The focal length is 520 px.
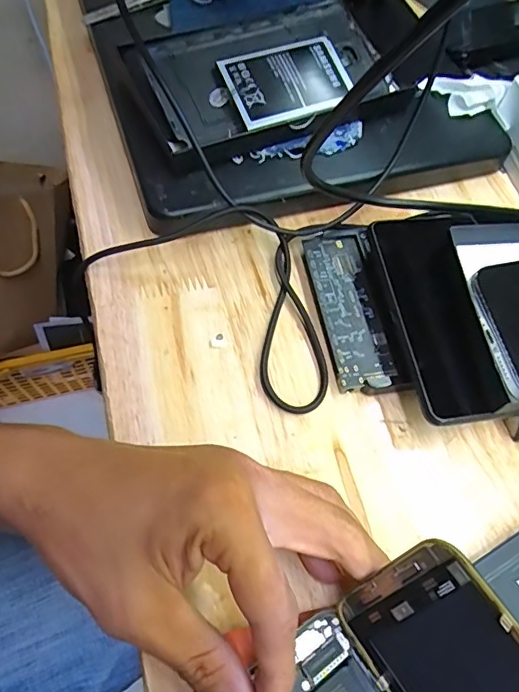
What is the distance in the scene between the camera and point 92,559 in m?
0.180

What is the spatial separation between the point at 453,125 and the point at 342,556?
304 mm

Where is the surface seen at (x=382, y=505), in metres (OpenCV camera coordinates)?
(0.060, 0.078, 0.252)

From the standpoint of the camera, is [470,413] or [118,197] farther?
[118,197]

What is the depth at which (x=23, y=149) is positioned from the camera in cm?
85.7

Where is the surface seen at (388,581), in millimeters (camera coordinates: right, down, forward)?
(49, 89, 195)

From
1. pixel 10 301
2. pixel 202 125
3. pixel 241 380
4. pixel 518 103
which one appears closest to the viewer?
pixel 241 380

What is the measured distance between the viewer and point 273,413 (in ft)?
0.890

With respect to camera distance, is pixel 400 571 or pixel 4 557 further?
pixel 4 557

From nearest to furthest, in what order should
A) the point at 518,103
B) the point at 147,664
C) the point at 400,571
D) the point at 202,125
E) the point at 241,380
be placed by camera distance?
1. the point at 400,571
2. the point at 147,664
3. the point at 241,380
4. the point at 202,125
5. the point at 518,103

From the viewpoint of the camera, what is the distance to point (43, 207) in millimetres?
733

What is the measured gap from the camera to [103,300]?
29.6cm

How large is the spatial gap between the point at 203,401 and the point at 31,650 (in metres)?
0.197

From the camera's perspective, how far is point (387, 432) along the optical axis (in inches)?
10.70

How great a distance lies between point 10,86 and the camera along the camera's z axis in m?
0.736

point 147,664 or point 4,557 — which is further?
point 4,557

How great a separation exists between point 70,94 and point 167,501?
0.322 m

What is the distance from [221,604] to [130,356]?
0.131m

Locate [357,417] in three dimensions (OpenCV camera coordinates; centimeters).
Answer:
(5.2, 3.8, 27.4)

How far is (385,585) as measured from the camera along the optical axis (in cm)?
19.6

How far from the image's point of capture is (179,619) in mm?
182

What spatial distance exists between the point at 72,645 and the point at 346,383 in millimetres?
236

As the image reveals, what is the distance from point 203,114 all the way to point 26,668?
35.6cm
